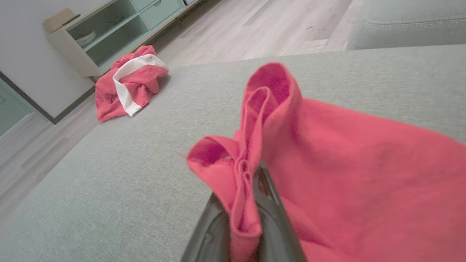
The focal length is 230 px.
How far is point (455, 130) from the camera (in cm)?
16.0
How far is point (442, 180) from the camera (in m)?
0.114
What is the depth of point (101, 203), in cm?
27.7
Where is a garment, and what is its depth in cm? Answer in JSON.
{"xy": [127, 87], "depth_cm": 41.7}
